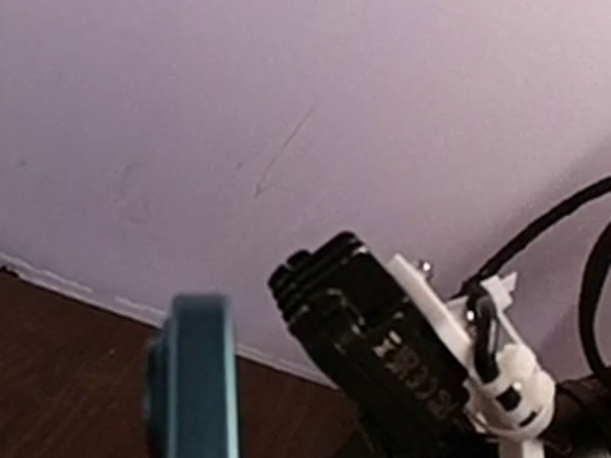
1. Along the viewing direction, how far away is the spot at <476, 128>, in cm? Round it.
62
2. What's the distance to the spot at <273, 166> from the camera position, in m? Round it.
0.68
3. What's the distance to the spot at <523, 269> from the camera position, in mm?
644
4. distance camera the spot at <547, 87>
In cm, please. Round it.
59
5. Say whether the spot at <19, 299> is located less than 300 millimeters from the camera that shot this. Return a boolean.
false
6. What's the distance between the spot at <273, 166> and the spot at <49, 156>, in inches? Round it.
10
